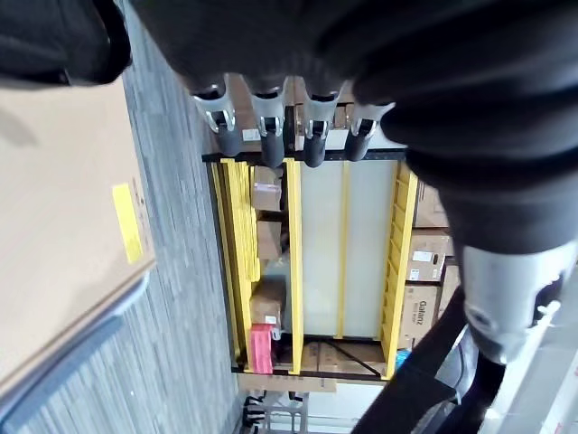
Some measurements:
### Which is nearer to the camera, would you say: pixel (434, 281) or pixel (494, 285)?
pixel (494, 285)

### Which is nearer to the camera, would you say: pixel (247, 46) or pixel (522, 229)?
pixel (247, 46)

### Which is nearer to the camera, would you say: pixel (395, 297) or pixel (70, 413)?
pixel (70, 413)

